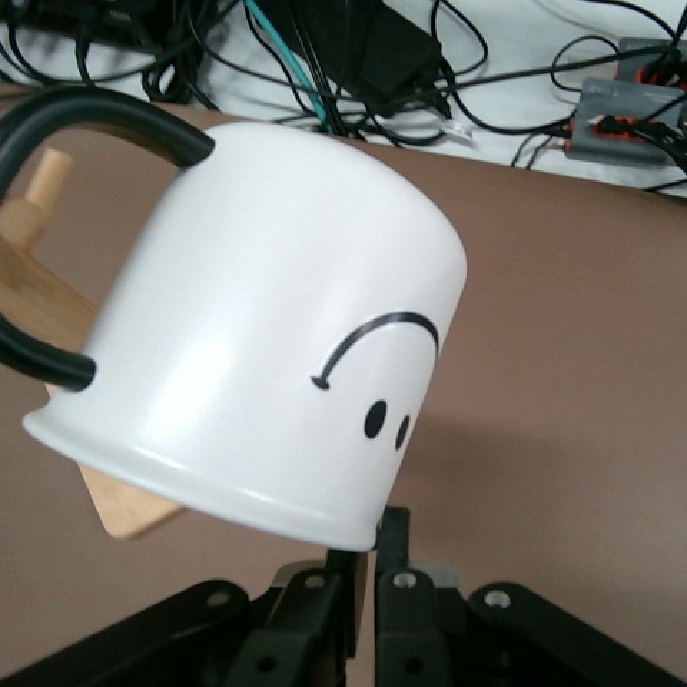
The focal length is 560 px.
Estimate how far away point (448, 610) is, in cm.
11.6
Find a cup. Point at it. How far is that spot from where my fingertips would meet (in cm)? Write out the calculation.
Where the fingertips would meet: at (373, 559), depth ≈ 16.4 cm
Cup: at (268, 338), depth ≈ 10.6 cm
Ahead = object depth − fingertip depth = 10.6 − 16.4 = -5.8 cm
Right of the fingertips ≈ -1.6 cm
Down from the fingertips ≈ -6.4 cm
Straight-line distance = √(ahead² + right² + down²) = √((-5.8)² + (-1.6)² + (-6.4)²) = 8.8 cm
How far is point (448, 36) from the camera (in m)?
0.57
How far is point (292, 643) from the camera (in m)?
0.09
